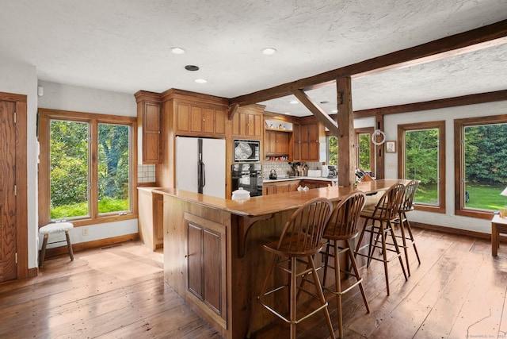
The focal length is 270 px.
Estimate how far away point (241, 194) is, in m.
2.500
